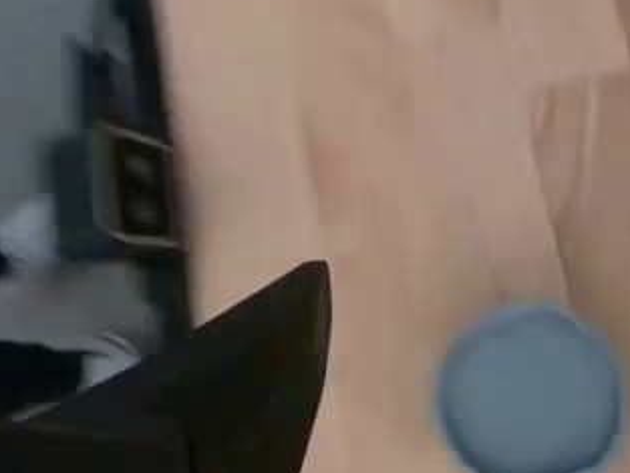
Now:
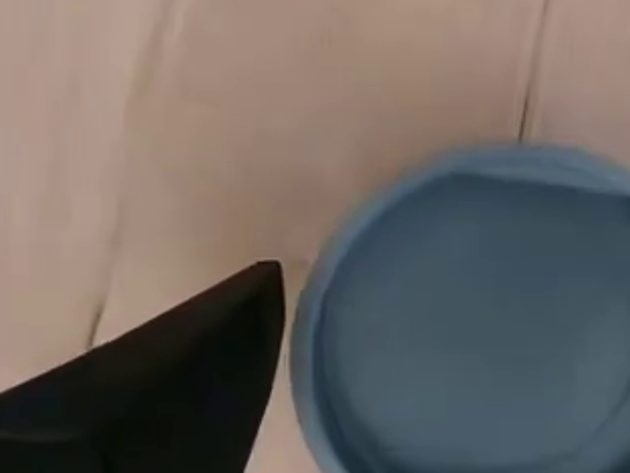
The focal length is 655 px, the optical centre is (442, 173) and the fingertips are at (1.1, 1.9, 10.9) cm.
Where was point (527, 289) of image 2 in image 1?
[528, 364]
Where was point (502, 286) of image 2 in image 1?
[519, 369]
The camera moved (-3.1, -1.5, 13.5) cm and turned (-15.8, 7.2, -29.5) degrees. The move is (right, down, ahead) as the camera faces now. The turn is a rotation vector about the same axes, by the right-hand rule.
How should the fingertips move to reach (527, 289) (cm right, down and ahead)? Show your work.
Same point in image 1: (528, 364)
Lens distortion: small
With the camera's turn undone = (528, 364) rotated by (15.8, -7.2, 29.5) degrees = (391, 182)
Parallax in x = 391 - 527 = -136 px
Pixels from centre = 391 - 442 = -51 px
Depth = (focal length * move right - pixels from centre * move ahead) / parallax = (655 * (-3.1) - (-51) * 13.5) / (-136) = (-2030.5 - (-688.5)) / (-136) = -1342 / (-136) = 9.9 cm
Right of the camera = (x - centre x) * depth / focal length = (527 - 442) * 9.9 / 655 = 1.3 cm
Down from the camera = (y - centre y) * depth / focal length = (289 - 173) * 9.9 / 655 = 1.8 cm
Offset = (right, down, depth) - fingertips = (1.3, 1.8, 9.9) - (1.1, 1.9, 10.9) = (0.2, -0.1, -1.0) cm
Between the fingers? yes
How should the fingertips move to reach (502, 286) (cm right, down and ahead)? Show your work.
Same point in image 1: (519, 369)
Lens distortion: small
With the camera's turn undone = (519, 369) rotated by (15.8, -7.2, 29.5) degrees = (381, 182)
Parallax in x = 381 - 502 = -121 px
Pixels from centre = 381 - 442 = -61 px
Depth = (focal length * move right - pixels from centre * move ahead) / parallax = (655 * (-3.1) - (-61) * 13.5) / (-121) = (-2030.5 - (-823.5)) / (-121) = -1207 / (-121) = 10.0 cm
Right of the camera = (x - centre x) * depth / focal length = (502 - 442) * 10.0 / 655 = 0.9 cm
Down from the camera = (y - centre y) * depth / focal length = (286 - 173) * 10.0 / 655 = 1.7 cm
Offset = (right, down, depth) - fingertips = (0.9, 1.7, 10.0) - (1.1, 1.9, 10.9) = (-0.2, -0.2, -0.9) cm
Between the fingers? yes
